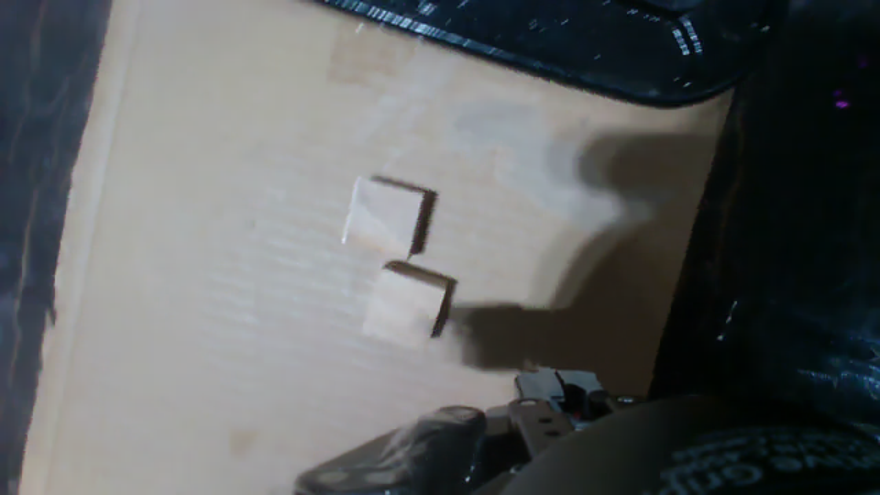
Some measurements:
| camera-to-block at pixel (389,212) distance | 288mm |
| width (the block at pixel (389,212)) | 36mm |
